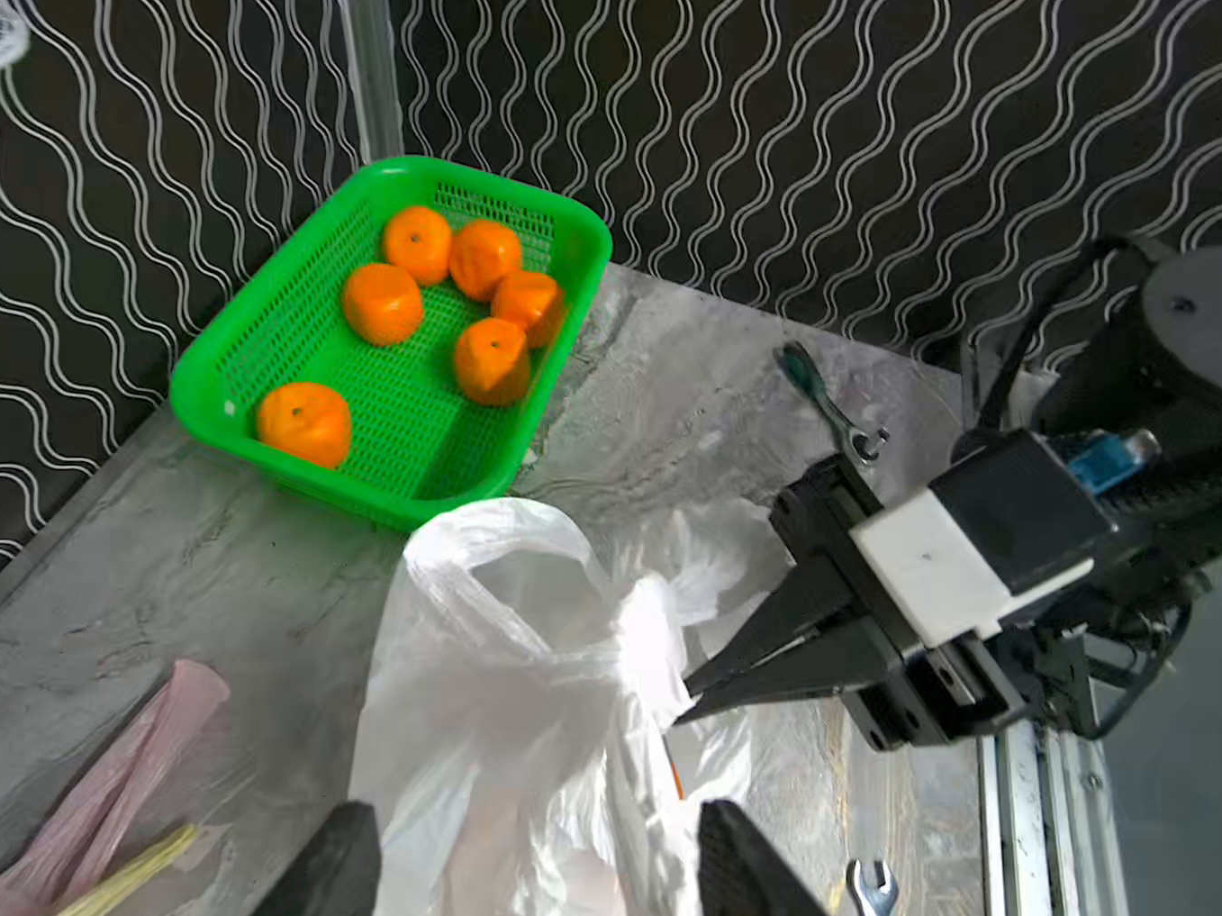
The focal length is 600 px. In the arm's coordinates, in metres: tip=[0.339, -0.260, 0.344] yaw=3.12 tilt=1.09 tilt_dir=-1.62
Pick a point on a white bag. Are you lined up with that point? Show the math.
White bag: pixel (535, 887)
Spot straight below the gripper: (523, 904)
Offset right in the image ≈ 0.004 m
Offset up in the image ≈ 0.004 m
Image right, in the arm's axes = (cos(yaw), sin(yaw)) = (cos(3.12), sin(3.12)) = (-1.000, 0.022)
Image up, in the arm's axes = (-sin(yaw), cos(yaw)) = (-0.022, -1.000)
Move = offset right * image right + offset up * image up = 0.004 * (-1.000, 0.022) + 0.004 * (-0.022, -1.000) = (-0.004, -0.004) m
Goal = tip + move = (0.339, -0.260) + (-0.004, -0.004) = (0.335, -0.264) m
Distance to move = sqrt((-0.004)^2 + (-0.004)^2) = 0.006 m
Lined up (within 0.02 m)? 0.006 < 0.02, so yes
